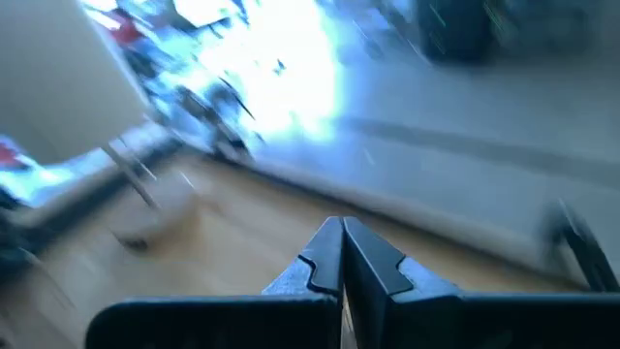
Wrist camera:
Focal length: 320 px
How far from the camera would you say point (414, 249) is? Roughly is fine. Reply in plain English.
It's about 391 mm away.
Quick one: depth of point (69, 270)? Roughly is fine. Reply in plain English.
About 473 mm from the camera.
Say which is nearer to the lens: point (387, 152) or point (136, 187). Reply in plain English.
Closer: point (136, 187)
